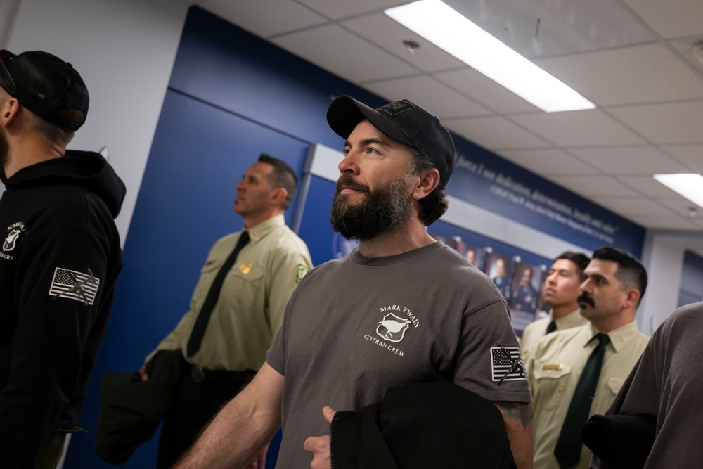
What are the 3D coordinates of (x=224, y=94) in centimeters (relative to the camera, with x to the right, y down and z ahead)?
(-82, -90, 410)

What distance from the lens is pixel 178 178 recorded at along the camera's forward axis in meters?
3.94

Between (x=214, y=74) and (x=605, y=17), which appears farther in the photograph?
(x=214, y=74)

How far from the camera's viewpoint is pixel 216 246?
3457 mm

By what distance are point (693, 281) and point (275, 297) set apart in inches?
308

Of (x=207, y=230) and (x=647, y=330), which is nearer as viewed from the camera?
(x=207, y=230)

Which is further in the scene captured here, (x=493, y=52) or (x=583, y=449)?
(x=493, y=52)

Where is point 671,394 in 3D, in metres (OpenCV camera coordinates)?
(0.79, 0.40, 1.57)

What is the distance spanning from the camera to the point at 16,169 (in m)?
1.84

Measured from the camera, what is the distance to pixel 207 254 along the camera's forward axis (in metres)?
4.15

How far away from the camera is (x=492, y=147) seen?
5.82 metres

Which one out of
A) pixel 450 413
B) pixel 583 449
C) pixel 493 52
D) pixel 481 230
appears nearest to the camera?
pixel 450 413

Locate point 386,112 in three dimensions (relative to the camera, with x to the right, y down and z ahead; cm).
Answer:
(9, -30, 157)

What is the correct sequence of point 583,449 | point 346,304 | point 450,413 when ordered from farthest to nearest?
1. point 583,449
2. point 346,304
3. point 450,413

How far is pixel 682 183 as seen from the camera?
587 centimetres

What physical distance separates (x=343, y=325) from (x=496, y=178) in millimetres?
4905

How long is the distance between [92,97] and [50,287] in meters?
2.11

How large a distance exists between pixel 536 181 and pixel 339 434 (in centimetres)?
571

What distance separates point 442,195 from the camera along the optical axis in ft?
5.53

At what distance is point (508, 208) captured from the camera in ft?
20.5

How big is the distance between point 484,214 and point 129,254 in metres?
3.34

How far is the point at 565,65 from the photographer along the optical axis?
372cm

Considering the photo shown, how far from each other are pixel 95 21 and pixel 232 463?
9.08 ft
